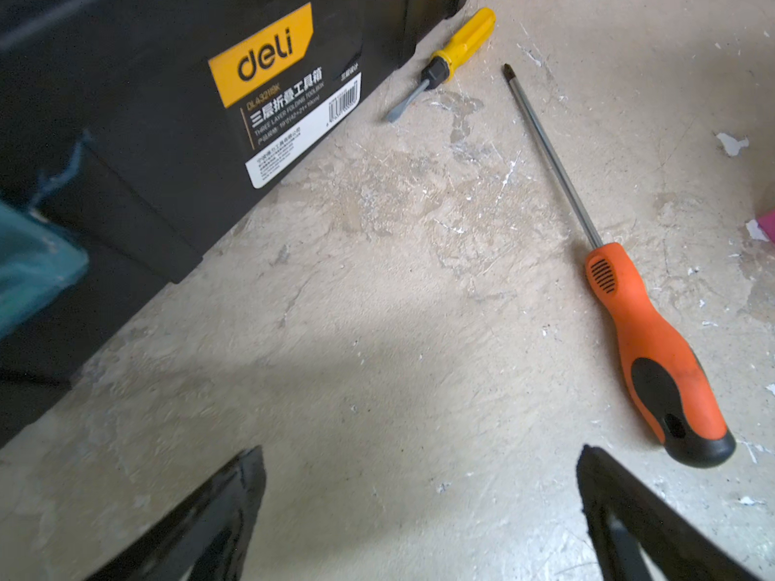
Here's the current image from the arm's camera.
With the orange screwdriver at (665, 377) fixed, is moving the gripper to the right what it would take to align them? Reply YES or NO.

YES.

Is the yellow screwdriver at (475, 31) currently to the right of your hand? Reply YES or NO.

YES.

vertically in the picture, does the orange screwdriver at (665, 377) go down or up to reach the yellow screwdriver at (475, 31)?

Up.

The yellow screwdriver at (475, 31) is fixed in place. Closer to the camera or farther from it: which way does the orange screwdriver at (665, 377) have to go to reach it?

Farther.

